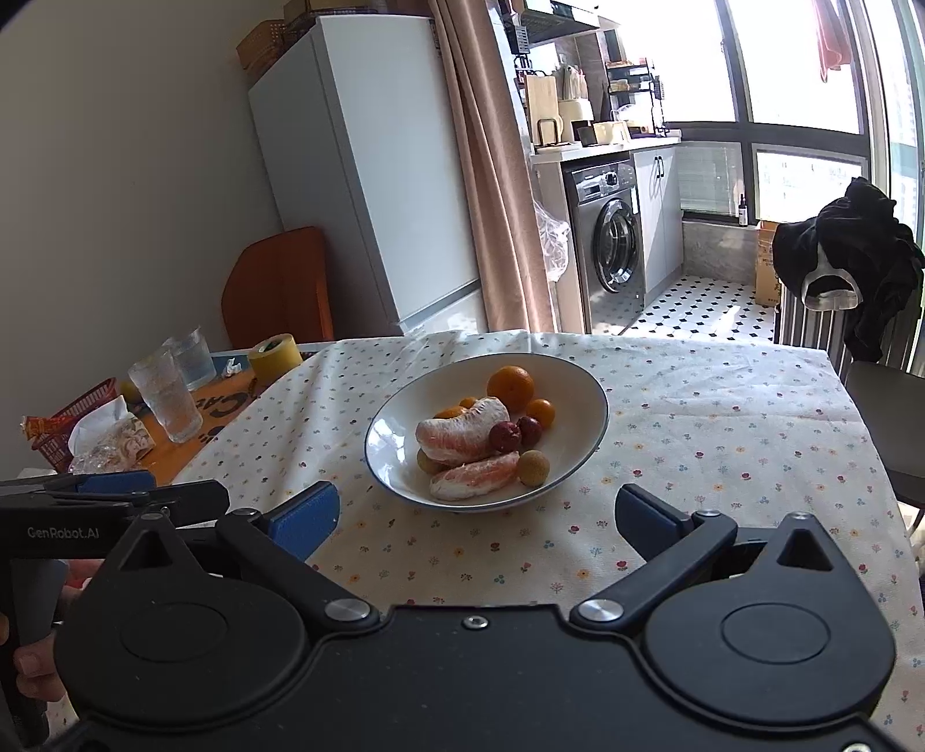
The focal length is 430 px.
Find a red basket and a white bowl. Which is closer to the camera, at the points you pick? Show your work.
Red basket: at (104, 390), depth ≈ 57.0 cm
White bowl: at (579, 400), depth ≈ 37.2 cm
Depths: 37.2 < 57.0
Closer: white bowl
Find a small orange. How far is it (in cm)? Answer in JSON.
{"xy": [512, 384], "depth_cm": 39.5}
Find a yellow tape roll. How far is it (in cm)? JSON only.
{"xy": [271, 358], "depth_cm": 58.7}
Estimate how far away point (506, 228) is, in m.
1.236
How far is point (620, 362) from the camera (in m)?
0.460
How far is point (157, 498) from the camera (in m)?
0.149
